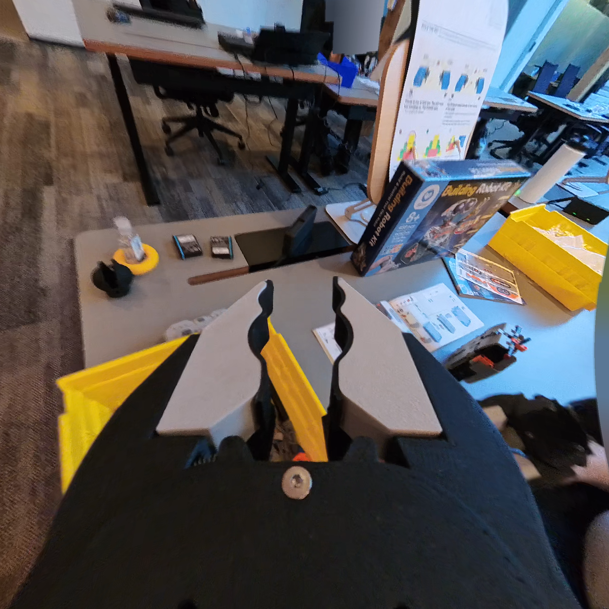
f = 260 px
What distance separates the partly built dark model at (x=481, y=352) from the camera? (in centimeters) about 39.4 cm
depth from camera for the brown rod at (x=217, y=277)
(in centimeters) about 48.5 cm
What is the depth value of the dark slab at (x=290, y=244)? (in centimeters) about 51.5 cm
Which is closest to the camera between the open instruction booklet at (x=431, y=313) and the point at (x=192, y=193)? the open instruction booklet at (x=431, y=313)
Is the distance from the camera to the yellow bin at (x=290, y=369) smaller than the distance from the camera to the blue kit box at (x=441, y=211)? yes
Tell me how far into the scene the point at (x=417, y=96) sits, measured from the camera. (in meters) about 0.429 m
